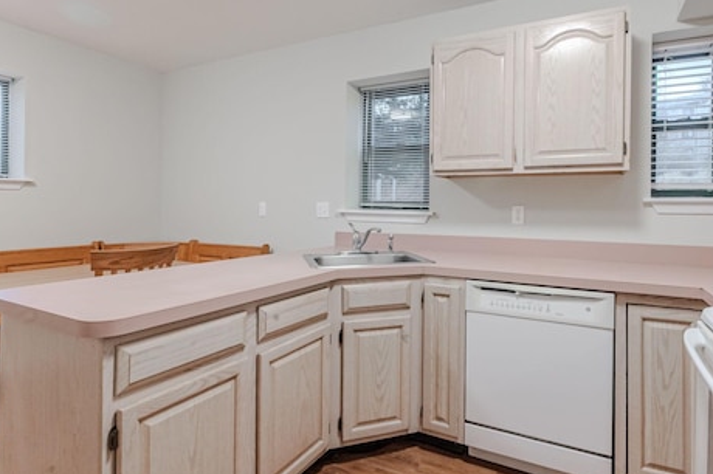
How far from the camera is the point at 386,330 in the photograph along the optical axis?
78.9 inches

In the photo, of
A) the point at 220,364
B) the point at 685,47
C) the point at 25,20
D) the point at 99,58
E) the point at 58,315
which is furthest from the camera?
the point at 99,58

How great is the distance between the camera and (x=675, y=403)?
4.98 feet

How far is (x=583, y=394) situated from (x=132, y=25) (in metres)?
3.34

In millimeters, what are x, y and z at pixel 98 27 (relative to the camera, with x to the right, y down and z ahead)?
(-1707, -1411, 2928)

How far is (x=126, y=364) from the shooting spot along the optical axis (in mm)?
1162

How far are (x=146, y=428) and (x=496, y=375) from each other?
1315 mm

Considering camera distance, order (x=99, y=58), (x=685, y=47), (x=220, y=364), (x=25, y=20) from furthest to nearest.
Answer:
(x=99, y=58) → (x=25, y=20) → (x=685, y=47) → (x=220, y=364)

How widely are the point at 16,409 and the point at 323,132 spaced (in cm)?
218

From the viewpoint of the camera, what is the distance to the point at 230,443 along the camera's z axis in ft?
4.84

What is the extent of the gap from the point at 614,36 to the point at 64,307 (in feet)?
7.43

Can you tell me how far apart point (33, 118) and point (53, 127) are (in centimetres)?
13

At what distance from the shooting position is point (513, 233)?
2.37 metres

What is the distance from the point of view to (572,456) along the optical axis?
171 centimetres

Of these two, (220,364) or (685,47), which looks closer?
(220,364)

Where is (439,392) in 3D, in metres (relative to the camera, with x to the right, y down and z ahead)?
(0.39, 0.71, 2.02)

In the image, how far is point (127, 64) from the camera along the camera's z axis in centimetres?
359

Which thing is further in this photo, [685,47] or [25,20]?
[25,20]

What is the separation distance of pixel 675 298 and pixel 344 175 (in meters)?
1.99

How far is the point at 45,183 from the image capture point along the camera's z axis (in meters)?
3.20

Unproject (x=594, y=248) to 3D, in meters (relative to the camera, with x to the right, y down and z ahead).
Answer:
(1.24, 0.06, 2.14)

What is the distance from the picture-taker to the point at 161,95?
12.7 ft

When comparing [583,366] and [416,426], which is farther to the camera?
[416,426]
